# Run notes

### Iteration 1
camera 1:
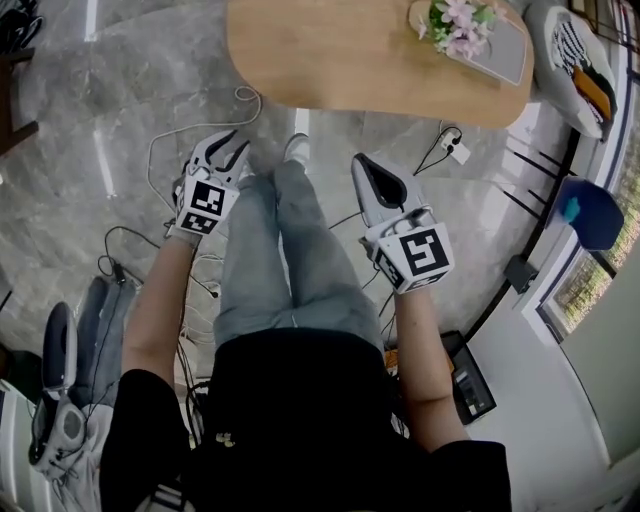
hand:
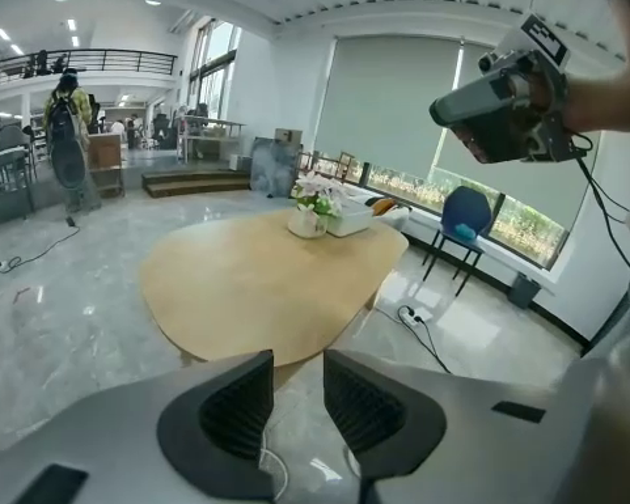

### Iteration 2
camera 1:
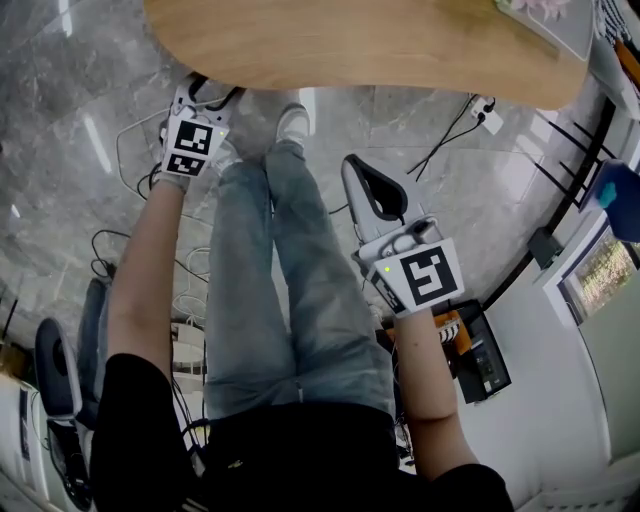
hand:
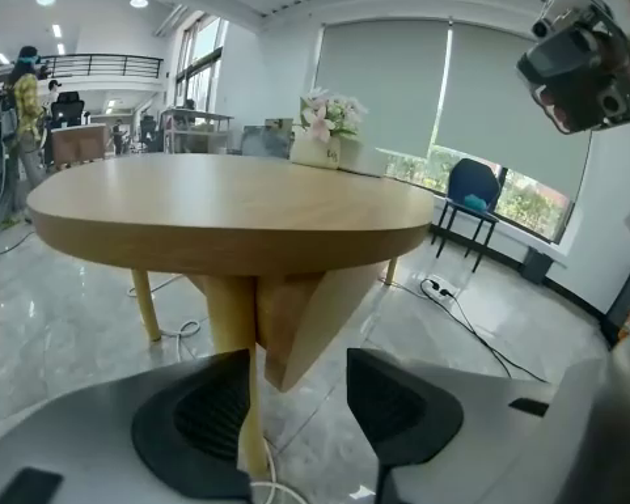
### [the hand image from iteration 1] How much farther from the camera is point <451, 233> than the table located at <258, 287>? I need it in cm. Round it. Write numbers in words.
One hundred six centimetres

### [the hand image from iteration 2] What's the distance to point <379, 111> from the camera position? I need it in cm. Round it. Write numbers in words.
Two hundred ten centimetres

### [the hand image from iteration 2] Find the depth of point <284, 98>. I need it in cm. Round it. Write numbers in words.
Two hundred fifty-three centimetres

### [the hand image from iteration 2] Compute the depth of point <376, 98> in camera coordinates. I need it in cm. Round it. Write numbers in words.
Two hundred five centimetres

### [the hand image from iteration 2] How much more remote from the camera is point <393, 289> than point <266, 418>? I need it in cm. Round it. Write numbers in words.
Fifty-seven centimetres

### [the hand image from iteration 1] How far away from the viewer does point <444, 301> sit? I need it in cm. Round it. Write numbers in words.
One hundred thirty-five centimetres

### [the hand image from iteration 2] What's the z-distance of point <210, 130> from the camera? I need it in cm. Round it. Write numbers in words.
Three hundred centimetres

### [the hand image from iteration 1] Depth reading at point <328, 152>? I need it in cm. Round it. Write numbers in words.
Two hundred seventy-seven centimetres

